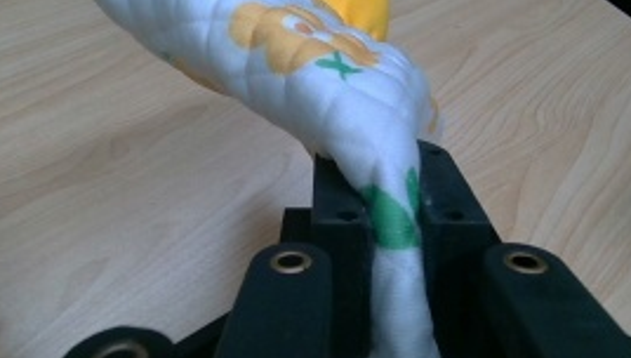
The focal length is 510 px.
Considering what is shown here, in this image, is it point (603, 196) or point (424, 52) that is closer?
point (603, 196)

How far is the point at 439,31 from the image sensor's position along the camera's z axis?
1.255 feet

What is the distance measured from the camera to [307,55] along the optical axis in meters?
0.097

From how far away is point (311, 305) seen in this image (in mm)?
63

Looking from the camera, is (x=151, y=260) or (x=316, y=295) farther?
(x=151, y=260)

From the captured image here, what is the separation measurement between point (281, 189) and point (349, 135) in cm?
20.7

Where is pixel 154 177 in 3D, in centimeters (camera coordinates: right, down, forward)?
(-8.9, -0.1, 28.6)

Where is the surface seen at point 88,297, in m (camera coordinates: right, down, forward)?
(-0.109, 0.057, 0.249)

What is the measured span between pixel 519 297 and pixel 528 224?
0.863ft

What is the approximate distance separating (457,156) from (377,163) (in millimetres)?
251

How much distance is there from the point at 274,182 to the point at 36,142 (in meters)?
0.135

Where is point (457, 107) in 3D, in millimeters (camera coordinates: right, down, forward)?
(98, -49, 346)

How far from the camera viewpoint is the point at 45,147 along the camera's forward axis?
11.24 inches

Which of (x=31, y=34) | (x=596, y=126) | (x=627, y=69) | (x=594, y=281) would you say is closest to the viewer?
(x=594, y=281)

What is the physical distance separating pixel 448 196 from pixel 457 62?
307 mm

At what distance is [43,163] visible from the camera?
28.0 centimetres

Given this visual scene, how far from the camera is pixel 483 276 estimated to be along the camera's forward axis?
0.235 ft

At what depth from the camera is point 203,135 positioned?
0.305 metres

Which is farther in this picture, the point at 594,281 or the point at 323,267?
the point at 594,281

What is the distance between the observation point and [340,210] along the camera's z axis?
0.081 metres

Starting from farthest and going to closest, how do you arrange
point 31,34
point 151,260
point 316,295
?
point 31,34
point 151,260
point 316,295

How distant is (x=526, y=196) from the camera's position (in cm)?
31.7

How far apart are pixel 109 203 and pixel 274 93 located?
0.679 ft
